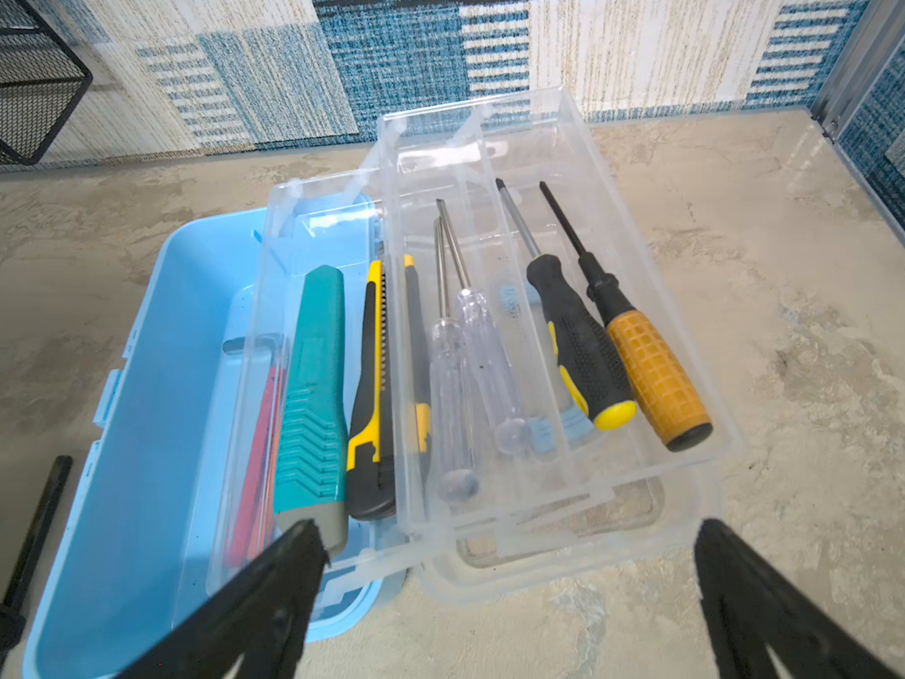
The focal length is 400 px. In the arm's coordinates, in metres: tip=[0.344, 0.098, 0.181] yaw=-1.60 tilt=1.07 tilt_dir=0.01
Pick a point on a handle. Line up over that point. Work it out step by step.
Handle: at (591, 365)
Where the gripper would land: (525, 588)
Gap right in the picture: about 0.032 m
Gap up in the picture: about 0.064 m
Picture right, in the arm's axes = (cos(yaw), sin(yaw)) = (cos(-1.60), sin(-1.60)) = (-0.029, -1.000)
Picture up, in the arm's axes = (-sin(yaw), cos(yaw)) = (1.000, -0.029)
Move = gap right * picture right + gap up * picture up = 0.032 * (-0.029, -1.000) + 0.064 * (1.000, -0.029) = (0.063, -0.034) m
Goal = tip + move = (0.344, 0.098) + (0.063, -0.034) = (0.407, 0.064) m
Length of the move = sqrt(0.063^2 + (-0.034)^2) = 0.072 m
Lined up to begin with (within 0.02 m)? 0.072 >= 0.02, so no
